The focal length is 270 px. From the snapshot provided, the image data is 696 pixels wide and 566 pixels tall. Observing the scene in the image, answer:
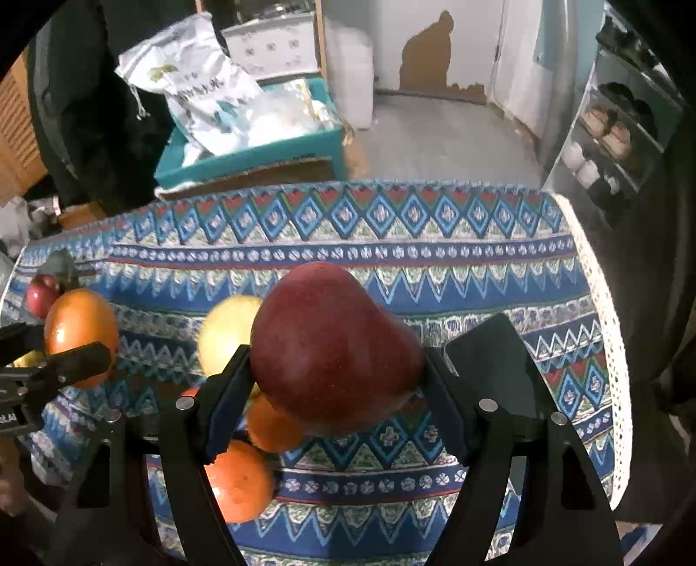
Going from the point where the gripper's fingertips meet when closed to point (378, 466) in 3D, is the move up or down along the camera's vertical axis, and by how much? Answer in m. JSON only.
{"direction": "down", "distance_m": 0.103}

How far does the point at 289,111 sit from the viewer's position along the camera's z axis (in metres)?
0.405

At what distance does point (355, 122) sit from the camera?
3.268 feet

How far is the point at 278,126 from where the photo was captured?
0.418 meters

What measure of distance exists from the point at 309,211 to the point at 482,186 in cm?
20.4

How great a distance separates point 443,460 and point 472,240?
212mm

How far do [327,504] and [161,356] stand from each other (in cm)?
19.9

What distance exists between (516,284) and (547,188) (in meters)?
0.936

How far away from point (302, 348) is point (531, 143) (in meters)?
1.607

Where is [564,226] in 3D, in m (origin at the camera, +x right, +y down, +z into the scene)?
(0.274, -0.066, 0.231)

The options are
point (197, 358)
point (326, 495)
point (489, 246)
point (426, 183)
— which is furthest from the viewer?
point (426, 183)

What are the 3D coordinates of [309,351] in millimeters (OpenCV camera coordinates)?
(-8, 21, 79)

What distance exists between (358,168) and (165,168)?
40.6 cm

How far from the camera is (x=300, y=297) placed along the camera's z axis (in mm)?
89

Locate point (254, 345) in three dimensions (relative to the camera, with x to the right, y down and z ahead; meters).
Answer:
(-0.030, 0.023, 0.093)

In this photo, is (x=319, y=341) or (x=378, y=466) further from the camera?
(x=378, y=466)

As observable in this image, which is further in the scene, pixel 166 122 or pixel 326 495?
pixel 166 122

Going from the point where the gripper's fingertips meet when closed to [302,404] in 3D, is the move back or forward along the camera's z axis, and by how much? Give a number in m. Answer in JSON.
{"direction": "back", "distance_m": 0.049}

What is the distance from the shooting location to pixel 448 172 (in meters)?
0.873

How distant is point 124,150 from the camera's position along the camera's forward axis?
47.1 centimetres

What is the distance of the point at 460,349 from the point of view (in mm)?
203

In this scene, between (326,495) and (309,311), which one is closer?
(309,311)

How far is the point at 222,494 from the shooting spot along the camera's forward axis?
0.115 metres

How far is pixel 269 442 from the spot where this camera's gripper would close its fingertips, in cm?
8.7

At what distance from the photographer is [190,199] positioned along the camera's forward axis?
0.292 metres

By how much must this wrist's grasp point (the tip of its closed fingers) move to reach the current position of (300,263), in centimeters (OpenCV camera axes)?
(-3.6, -5.4, 12.9)

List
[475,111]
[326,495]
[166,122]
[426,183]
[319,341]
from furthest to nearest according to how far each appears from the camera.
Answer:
1. [475,111]
2. [166,122]
3. [426,183]
4. [326,495]
5. [319,341]
